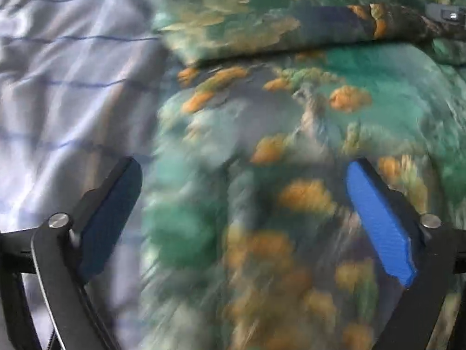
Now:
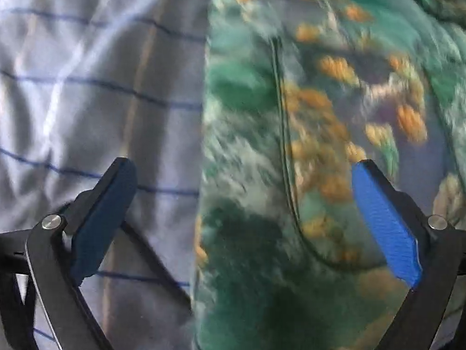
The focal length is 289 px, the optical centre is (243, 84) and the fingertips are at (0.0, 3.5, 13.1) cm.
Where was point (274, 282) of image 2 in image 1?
out of view
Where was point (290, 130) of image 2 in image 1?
[232, 288]
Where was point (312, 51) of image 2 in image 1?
[273, 175]
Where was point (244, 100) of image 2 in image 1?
[180, 253]
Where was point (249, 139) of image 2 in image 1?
[182, 298]
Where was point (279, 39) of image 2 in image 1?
[228, 167]
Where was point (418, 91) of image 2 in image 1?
[419, 199]
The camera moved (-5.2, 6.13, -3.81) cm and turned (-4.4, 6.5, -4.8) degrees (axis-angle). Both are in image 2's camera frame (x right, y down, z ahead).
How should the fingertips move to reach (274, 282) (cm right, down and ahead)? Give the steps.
Match in image 1: out of view, so can't triangulate
Estimated depth ~ 11.2 cm
Right of the camera ~ 1.5 cm
Down from the camera ~ 9.3 cm
From the fingertips = (right, down, depth) - fingertips = (1.5, 9.3, 11.2) - (0.0, 3.5, 13.1) = (1.5, 5.8, -1.9) cm
Between the fingers? no
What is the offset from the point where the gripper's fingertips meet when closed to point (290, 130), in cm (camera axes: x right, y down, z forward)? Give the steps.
Match in image 1: (232, 288)
Lens distortion: too large to triangulate
Estimated depth ~ 15.9 cm
Right of the camera = (x - centre x) * depth / focal length = (290 - 243) * 15.9 / 289 = 2.6 cm
Down from the camera = (y - centre y) * depth / focal length = (130 - 84) * 15.9 / 289 = 2.5 cm
From the fingertips = (right, down, depth) - fingertips = (2.6, 2.5, 15.9) - (0.0, 3.5, 13.1) = (2.6, -1.0, 2.8) cm
Between the fingers? no
